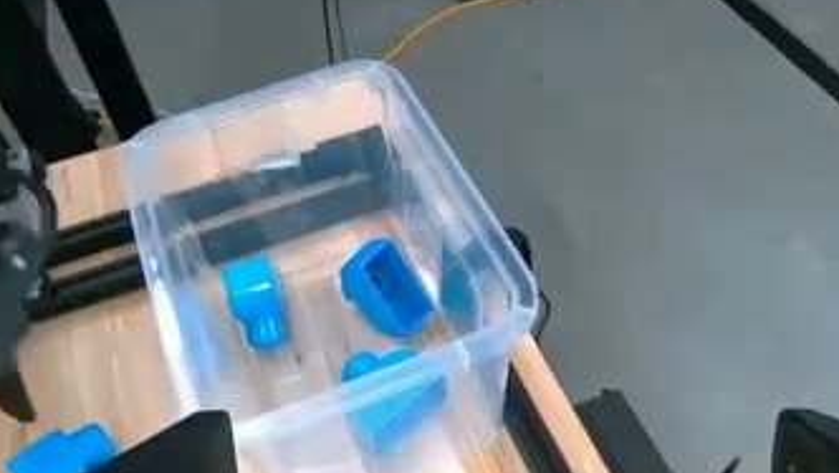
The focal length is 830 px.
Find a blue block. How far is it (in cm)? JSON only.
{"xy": [385, 289], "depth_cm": 57.6}
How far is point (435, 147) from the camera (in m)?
0.499
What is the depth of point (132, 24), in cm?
240.4
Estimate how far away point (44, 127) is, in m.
0.961
